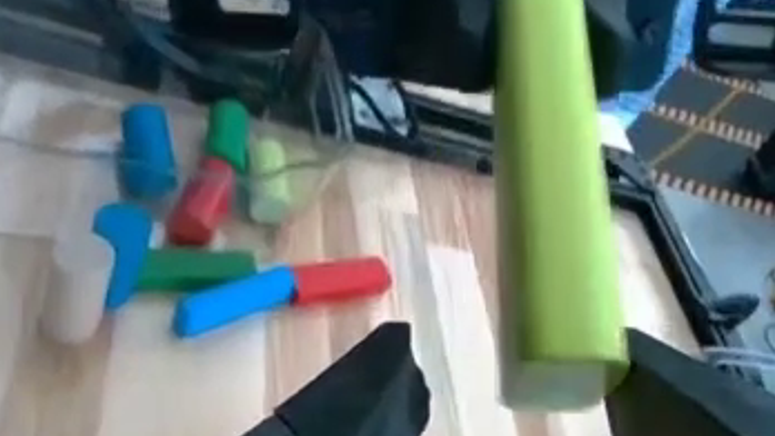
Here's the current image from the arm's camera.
> How far should the hand move laterally to line up with the yellow-green bar @ (562, 312) (centimeters)? Positive means right.
+0.4
> Looking down the gripper's axis, how far ahead of the tips is the blue block @ (210, 308) (centimeters)?
28.9
> Find the left/right offset of the blue block @ (210, 308) relative to the tips of the gripper. [centimeters] Count right as positive.
-15.4
